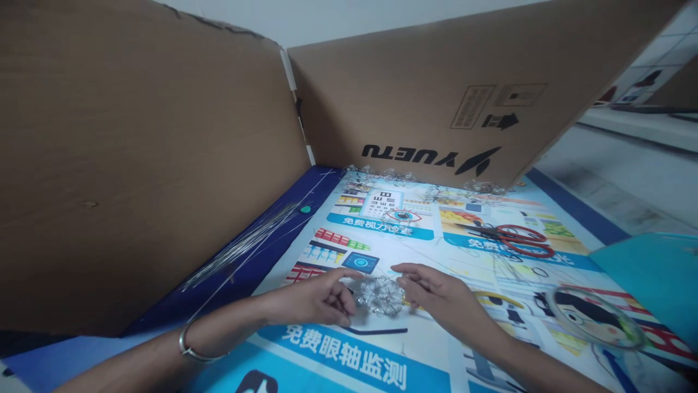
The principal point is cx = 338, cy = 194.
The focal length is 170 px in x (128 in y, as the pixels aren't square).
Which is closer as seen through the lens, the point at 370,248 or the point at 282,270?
the point at 282,270

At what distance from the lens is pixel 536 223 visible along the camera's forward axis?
0.398 m

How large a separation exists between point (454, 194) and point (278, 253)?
1.585 ft

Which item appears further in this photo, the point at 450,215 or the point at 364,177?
the point at 364,177

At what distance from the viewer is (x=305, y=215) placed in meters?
0.460

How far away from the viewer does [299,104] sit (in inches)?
22.12

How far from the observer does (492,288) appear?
27.8cm

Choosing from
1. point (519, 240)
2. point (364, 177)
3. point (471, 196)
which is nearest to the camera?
point (519, 240)

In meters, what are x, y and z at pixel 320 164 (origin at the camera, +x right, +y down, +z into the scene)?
(-0.078, -0.170, 0.730)

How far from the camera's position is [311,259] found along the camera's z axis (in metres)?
0.340

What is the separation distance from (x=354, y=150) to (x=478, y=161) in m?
0.361

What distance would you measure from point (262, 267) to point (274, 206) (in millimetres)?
226

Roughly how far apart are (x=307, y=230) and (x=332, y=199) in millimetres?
154

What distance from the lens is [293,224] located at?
429mm

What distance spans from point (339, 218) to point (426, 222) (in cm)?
21.2

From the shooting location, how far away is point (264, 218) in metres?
0.459

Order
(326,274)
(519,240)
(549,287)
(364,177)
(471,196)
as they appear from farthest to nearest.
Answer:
(364,177), (471,196), (519,240), (549,287), (326,274)

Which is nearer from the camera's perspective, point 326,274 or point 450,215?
point 326,274

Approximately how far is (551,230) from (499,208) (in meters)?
0.102

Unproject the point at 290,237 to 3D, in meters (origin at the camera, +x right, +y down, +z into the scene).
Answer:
(-0.109, 0.130, 0.394)

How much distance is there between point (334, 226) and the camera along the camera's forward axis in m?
0.414

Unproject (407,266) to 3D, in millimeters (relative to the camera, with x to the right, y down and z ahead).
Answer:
(97, 133, 241)

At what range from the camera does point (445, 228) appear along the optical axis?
1.294 ft
